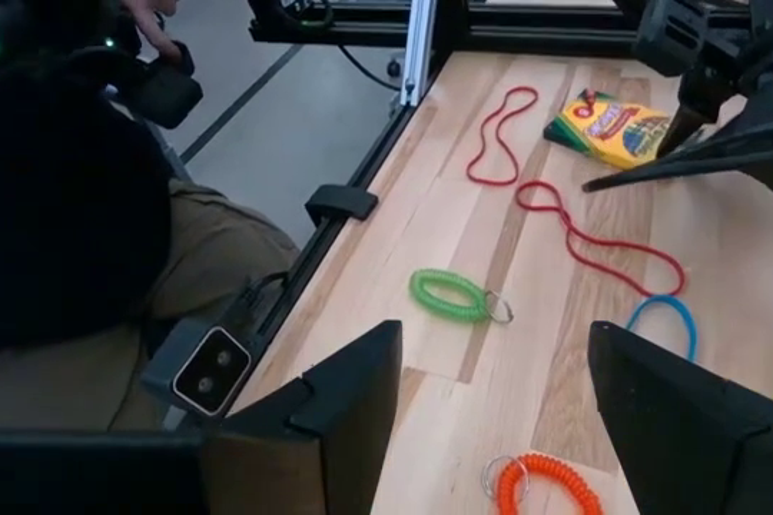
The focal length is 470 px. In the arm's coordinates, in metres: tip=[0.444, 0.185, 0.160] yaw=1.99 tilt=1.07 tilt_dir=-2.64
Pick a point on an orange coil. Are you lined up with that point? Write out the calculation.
Orange coil: pixel (541, 479)
Where the gripper would land if it went straight down: (518, 510)
Error right in the picture ≈ 0.013 m
Error up in the picture ≈ 0.015 m
Picture right, in the arm's axes = (cos(yaw), sin(yaw)) = (cos(1.99), sin(1.99)) = (-0.407, 0.913)
Picture up, in the arm's axes = (-sin(yaw), cos(yaw)) = (-0.913, -0.407)
Move = error right × picture right + error up × picture up = 0.013 × (-0.407, 0.913) + 0.015 × (-0.913, -0.407) = (-0.019, 0.006) m
New position = tip + move = (0.444, 0.185) + (-0.019, 0.006) = (0.425, 0.191) m
Length of the move = √((-0.019)² + 0.006²) = 0.01992 m
Lined up (within 0.02 m)? 0.01992 < 0.02, so yes
